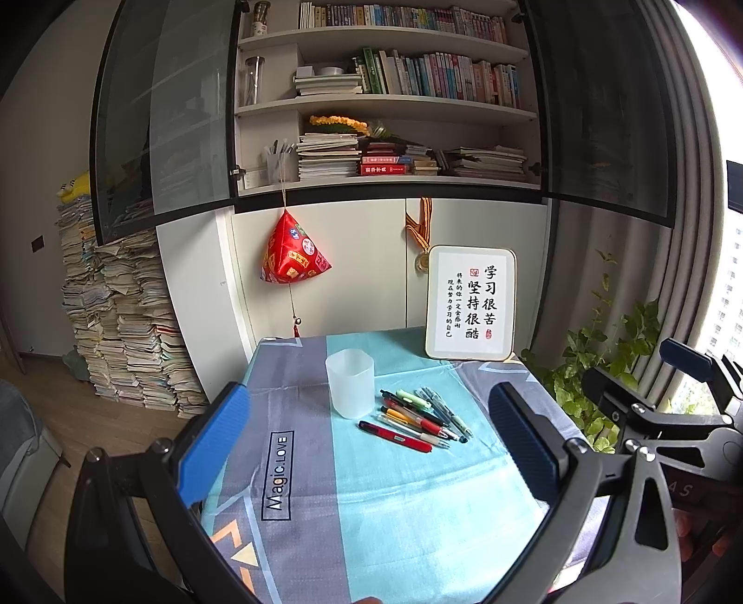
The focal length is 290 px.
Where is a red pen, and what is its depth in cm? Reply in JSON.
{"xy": [377, 430], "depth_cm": 41.3}
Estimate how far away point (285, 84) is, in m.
0.673
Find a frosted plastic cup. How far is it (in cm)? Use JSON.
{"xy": [347, 380], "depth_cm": 41.1}
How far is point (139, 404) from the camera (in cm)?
103.5
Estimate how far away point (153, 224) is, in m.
0.391
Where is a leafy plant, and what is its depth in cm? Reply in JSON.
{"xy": [589, 347], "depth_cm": 58.9}
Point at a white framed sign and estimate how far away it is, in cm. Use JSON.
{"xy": [470, 315], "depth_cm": 57.9}
